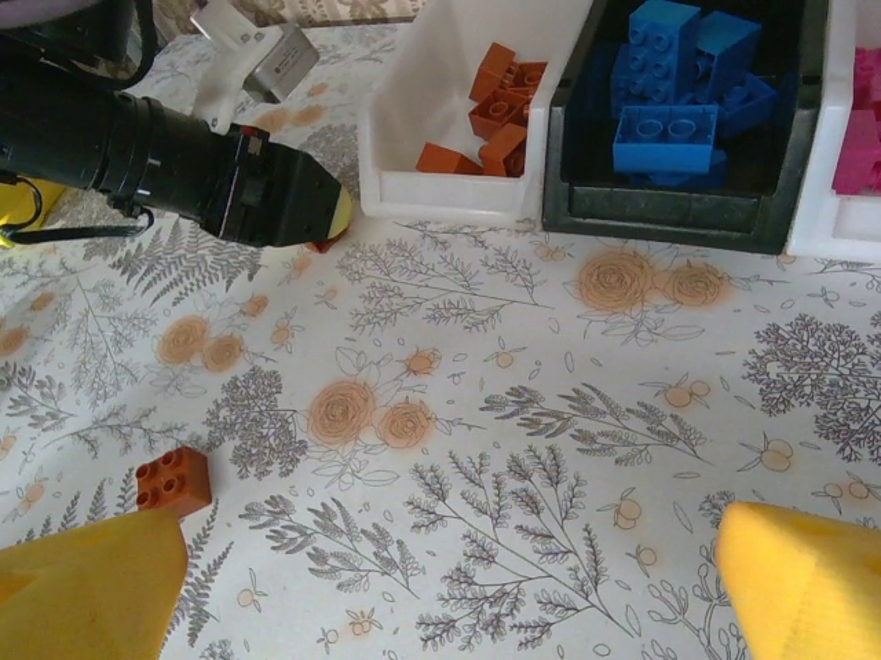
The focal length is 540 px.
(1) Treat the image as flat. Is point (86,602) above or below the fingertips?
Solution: In the image, point (86,602) is below the fingertips.
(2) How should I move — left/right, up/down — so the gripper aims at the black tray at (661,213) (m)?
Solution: To face the black tray at (661,213) head-on, the hand should translate 0.112 metres right and 0.010 metres up.
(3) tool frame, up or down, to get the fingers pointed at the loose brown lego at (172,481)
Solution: In the gripper frame, pointing straight at the loose brown lego at (172,481) requires the gripper to move down.
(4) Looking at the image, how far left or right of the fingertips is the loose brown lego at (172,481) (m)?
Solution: The lateral offset of the loose brown lego at (172,481) from the gripper fingertips is 0.147 metres left.
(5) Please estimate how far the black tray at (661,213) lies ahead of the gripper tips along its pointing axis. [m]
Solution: Ignoring sideways offset, the black tray at (661,213) is ahead of the fingertips along the approach axis by 0.204 metres.
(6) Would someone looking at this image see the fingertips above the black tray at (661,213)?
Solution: No.
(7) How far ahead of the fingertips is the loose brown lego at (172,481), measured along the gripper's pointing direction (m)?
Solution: The loose brown lego at (172,481) lies ahead of the gripper tips, along the gripper axis, by 0.159 metres.
